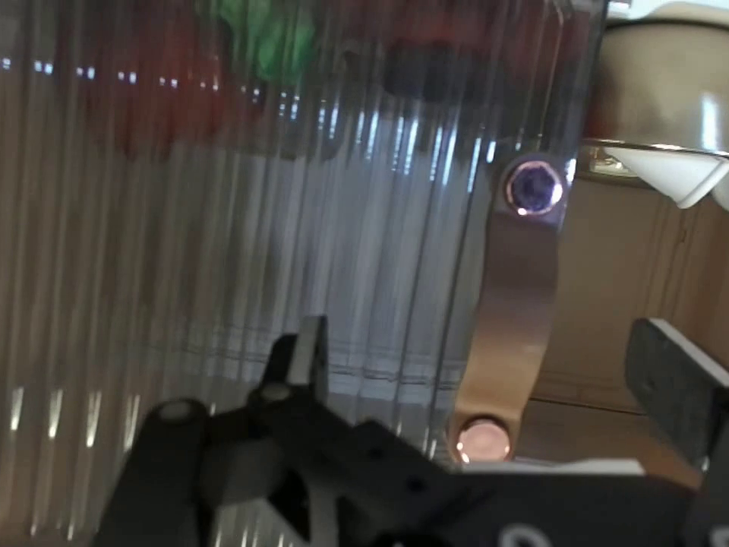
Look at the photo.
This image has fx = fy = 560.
How far is the pink rivet at column 483, row 441 away from the metal bowl at column 695, row 91?
Answer:
0.212 m
Compute the depth of the violet rivet at column 534, row 187 in camera coordinates.
Answer:
0.154 m
What's the camera's distance to the brown handle at column 514, row 304?
Answer:
0.157 m
Between the point at column 222, row 251 and the brown handle at column 514, row 304, what's the distance?
Answer:
0.087 m
